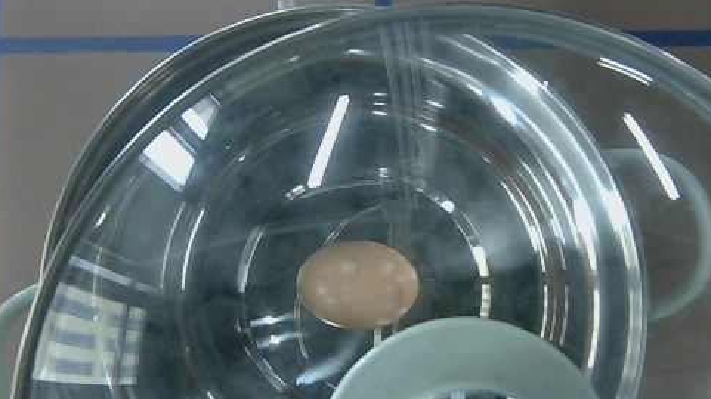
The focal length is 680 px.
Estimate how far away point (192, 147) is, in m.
0.22
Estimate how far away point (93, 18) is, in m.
0.42
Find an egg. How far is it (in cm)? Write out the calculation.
Location: (354, 282)
Edge pixels: (297, 285), (419, 285)
Span in the image = 419 - 297 = 122 px
Actual span ≈ 4.7 cm
Distance from the camera = focal length × actual span / span in the image = 680 × 4.7 / 122 = 26.2 cm
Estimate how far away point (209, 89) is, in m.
0.21
